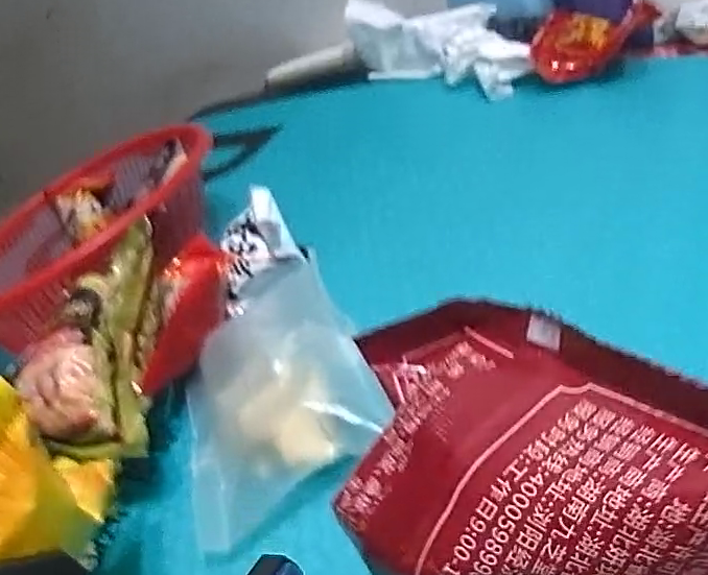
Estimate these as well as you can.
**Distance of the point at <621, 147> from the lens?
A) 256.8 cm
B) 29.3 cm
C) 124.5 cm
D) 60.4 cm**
B)

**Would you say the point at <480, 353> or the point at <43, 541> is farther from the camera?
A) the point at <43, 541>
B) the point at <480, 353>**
A)

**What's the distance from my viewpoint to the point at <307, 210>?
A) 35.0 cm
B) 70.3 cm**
A)

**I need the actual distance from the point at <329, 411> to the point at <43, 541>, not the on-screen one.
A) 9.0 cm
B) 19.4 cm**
A)

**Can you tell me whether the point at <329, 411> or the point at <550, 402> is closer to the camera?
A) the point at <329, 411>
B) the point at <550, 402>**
B)

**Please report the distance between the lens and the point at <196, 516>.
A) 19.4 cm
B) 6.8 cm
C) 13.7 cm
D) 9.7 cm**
A)

